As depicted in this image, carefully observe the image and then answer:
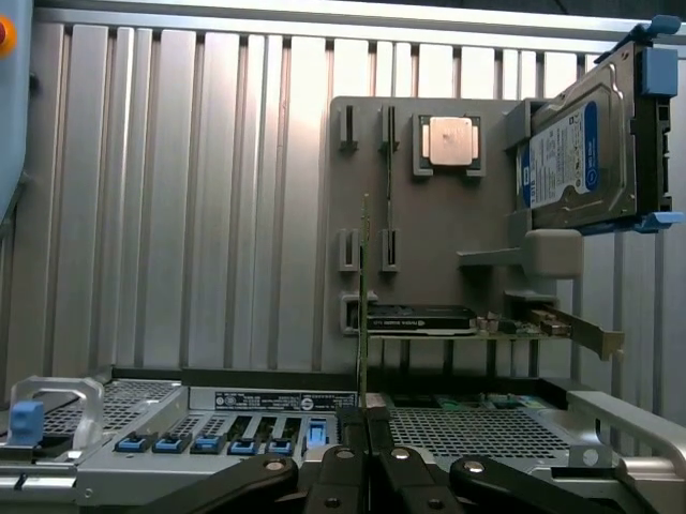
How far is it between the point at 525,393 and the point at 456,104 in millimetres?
267

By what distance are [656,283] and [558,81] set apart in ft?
0.697

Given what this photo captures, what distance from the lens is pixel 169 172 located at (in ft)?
1.246

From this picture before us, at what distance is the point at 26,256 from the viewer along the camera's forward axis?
37.1 centimetres

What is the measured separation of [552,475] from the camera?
0.760ft

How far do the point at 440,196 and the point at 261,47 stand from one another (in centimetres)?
21.5

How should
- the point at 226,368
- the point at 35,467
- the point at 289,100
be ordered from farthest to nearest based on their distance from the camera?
1. the point at 289,100
2. the point at 226,368
3. the point at 35,467

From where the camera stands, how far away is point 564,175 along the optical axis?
11.88 inches

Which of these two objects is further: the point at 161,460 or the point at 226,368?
the point at 226,368

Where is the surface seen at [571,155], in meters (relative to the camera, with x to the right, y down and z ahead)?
(0.161, -0.074, 0.293)

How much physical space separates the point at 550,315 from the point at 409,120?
205 millimetres

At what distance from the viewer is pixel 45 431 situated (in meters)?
0.248

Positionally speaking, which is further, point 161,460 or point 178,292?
point 178,292

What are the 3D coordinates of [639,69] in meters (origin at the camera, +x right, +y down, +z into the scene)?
(0.169, -0.110, 0.238)

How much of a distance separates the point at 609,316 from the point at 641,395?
80 millimetres

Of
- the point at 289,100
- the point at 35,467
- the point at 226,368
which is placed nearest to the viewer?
the point at 35,467

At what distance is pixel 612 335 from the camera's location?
0.864ft

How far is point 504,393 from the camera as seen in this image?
367 mm

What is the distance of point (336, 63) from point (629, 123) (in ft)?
0.821

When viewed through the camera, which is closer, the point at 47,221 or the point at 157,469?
the point at 157,469

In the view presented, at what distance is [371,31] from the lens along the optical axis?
0.392 meters

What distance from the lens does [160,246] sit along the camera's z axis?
1.237 feet

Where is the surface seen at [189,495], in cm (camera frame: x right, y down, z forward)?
(-3.1, 4.7, 8.4)
